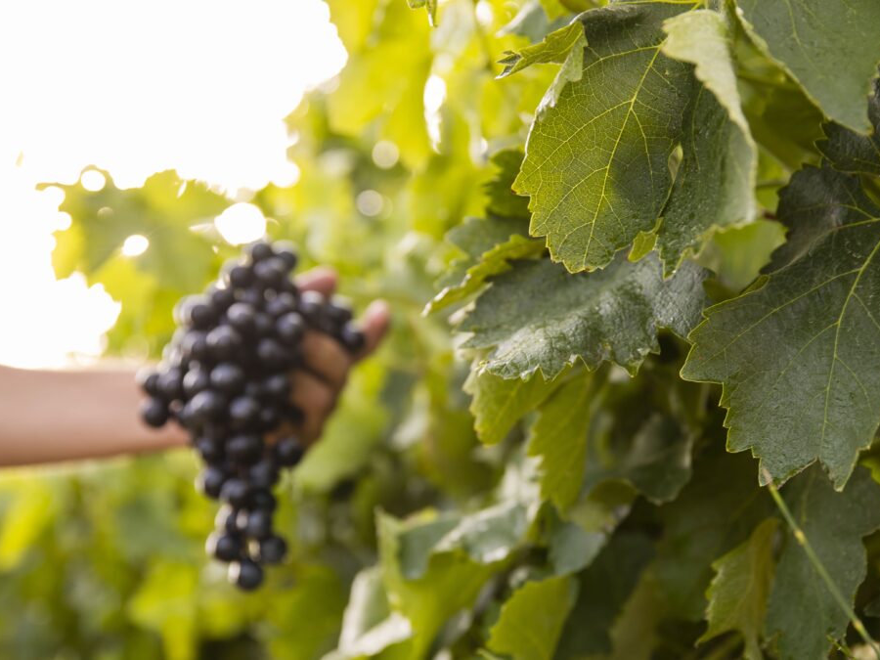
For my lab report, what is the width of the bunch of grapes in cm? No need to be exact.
About 13 cm across.

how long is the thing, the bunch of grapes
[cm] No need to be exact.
My estimate is 20 cm.

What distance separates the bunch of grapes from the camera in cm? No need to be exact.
Looks like 81 cm.

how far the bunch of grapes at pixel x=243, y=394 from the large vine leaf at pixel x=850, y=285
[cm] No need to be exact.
Around 42 cm.

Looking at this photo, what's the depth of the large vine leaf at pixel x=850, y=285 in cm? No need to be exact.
Depth: 50 cm.

